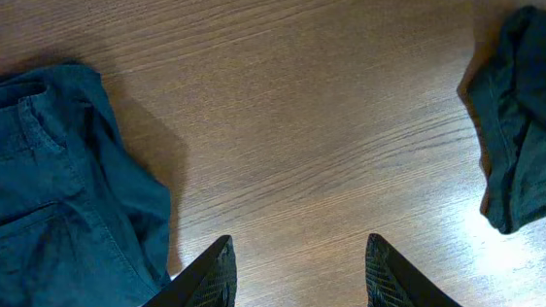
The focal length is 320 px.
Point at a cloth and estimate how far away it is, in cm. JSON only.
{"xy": [540, 90], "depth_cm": 30.9}
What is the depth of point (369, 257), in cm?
9.1
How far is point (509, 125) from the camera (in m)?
0.33
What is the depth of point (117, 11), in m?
0.28
